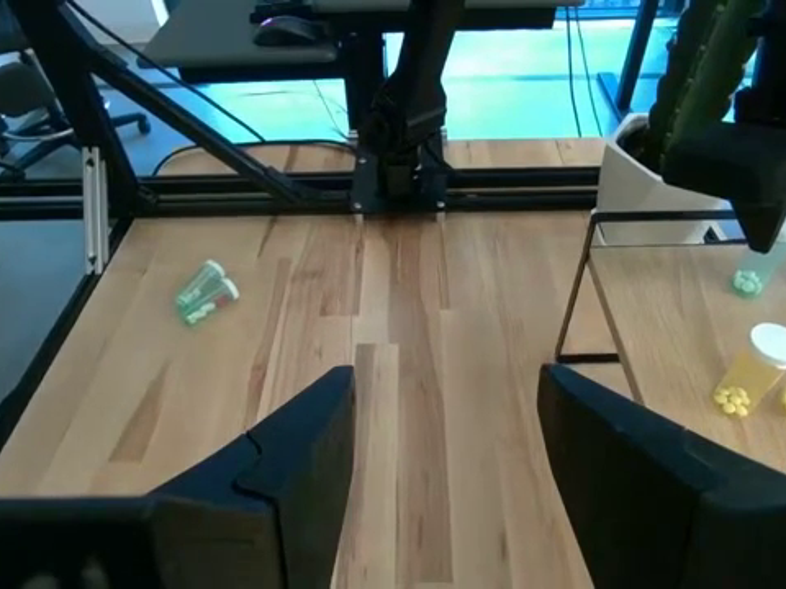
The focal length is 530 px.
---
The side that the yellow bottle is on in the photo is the right.
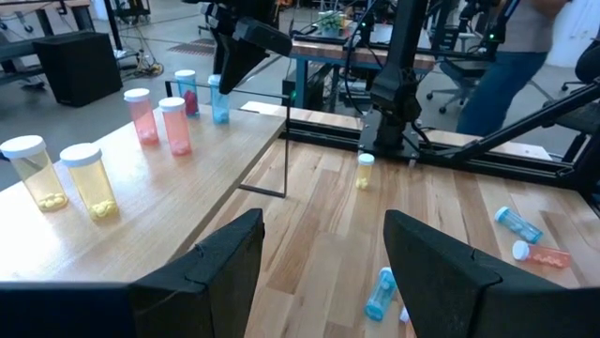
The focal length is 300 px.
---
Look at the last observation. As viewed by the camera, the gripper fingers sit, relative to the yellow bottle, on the right.
